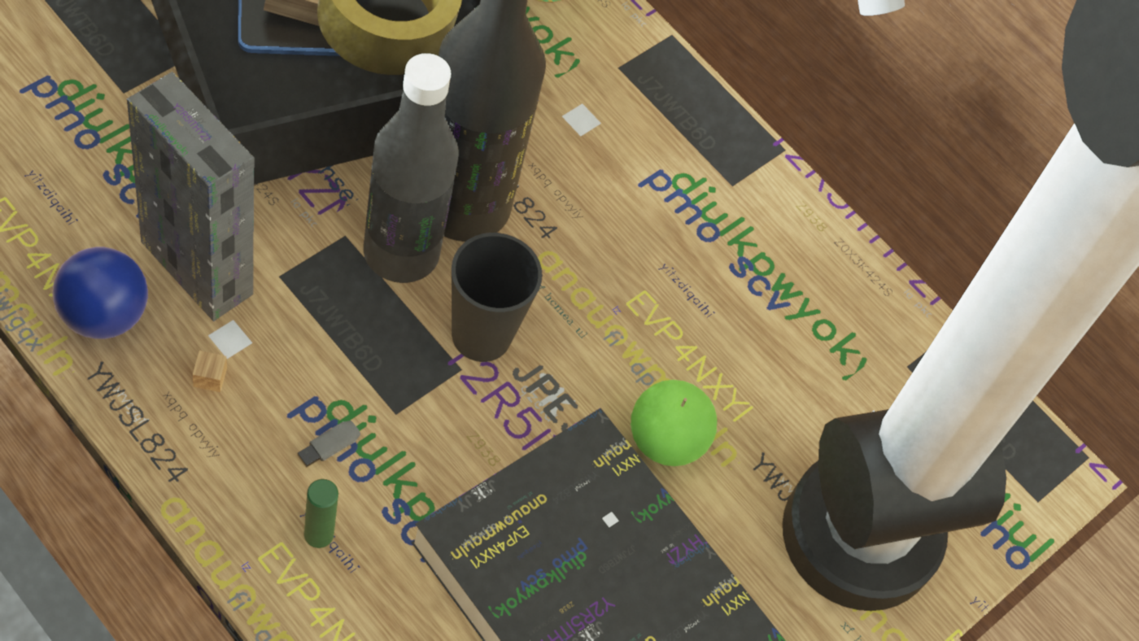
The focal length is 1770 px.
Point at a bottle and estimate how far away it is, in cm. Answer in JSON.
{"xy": [412, 177], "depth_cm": 124.2}
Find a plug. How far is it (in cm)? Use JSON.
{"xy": [329, 443], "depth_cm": 128.2}
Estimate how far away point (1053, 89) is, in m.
1.618
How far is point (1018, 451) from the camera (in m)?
1.381
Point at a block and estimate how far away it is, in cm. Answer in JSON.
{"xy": [209, 371], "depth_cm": 128.3}
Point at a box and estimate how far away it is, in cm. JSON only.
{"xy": [193, 194], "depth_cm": 119.5}
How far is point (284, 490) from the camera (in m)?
1.269
